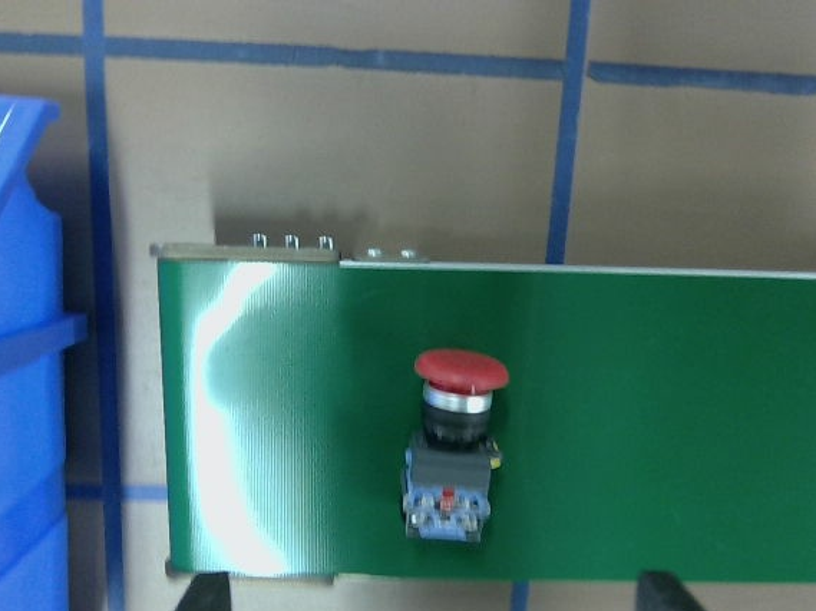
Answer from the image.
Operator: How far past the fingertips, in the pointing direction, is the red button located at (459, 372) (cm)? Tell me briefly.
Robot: The approach-axis offset between the TCP and the red button located at (459, 372) is 12.9 centimeters.
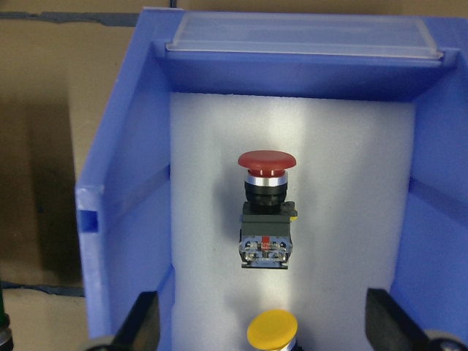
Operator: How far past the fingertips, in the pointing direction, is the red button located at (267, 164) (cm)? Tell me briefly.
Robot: The approach-axis offset between the TCP and the red button located at (267, 164) is 6.4 centimeters.
